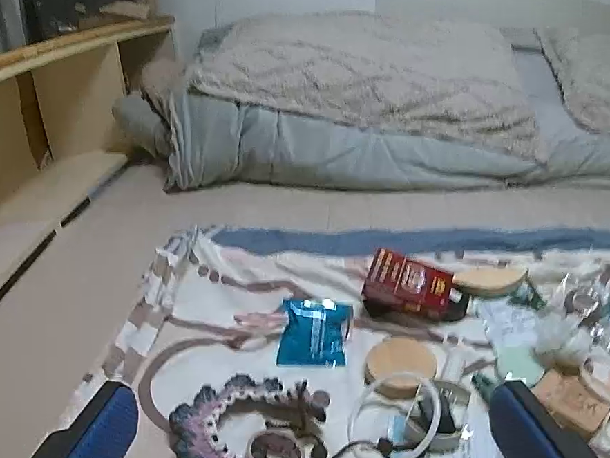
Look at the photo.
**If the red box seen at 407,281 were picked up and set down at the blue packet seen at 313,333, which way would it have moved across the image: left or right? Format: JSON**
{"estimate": "left"}

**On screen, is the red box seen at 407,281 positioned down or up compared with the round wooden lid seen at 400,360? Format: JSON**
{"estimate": "up"}

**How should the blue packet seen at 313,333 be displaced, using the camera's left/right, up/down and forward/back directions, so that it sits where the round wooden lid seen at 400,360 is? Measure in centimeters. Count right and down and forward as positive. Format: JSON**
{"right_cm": 8.1, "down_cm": 2.5, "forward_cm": -1.5}

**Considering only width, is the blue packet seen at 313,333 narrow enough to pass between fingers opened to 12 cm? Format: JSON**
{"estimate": true}

